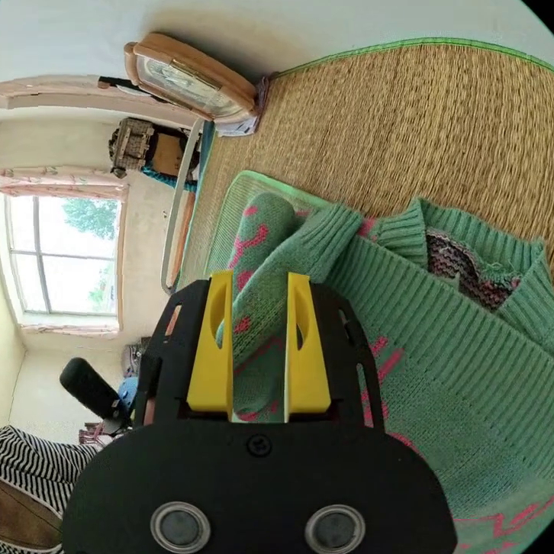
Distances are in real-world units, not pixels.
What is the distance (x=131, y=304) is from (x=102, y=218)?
4.564 feet

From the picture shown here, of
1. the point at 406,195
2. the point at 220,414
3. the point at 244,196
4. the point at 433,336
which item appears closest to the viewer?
the point at 220,414

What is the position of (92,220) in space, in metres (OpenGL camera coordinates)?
(-2.308, 0.726, -2.031)

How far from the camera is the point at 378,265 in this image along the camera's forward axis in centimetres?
16.2

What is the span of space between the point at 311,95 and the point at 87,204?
9.525ft

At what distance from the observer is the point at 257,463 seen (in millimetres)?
40

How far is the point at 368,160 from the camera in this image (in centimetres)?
20.3

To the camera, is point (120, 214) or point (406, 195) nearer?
point (406, 195)

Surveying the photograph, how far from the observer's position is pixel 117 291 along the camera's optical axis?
2623 millimetres

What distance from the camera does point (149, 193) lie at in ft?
7.09

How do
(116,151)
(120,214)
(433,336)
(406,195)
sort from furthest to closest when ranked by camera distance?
(120,214) > (116,151) > (406,195) > (433,336)

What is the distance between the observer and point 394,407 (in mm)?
136

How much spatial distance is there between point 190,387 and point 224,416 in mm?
15

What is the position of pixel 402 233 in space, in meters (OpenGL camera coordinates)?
(0.101, 0.035, -0.155)

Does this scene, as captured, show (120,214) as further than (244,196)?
Yes

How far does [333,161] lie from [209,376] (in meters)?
0.27

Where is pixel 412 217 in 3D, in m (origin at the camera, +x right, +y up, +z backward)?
(0.109, 0.047, -0.150)

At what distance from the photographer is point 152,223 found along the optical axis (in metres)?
2.38

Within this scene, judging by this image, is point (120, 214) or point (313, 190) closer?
point (313, 190)

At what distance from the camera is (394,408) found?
0.446 ft

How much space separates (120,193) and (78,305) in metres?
2.06

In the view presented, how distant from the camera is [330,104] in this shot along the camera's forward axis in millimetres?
236

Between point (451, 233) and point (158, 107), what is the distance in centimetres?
176.2
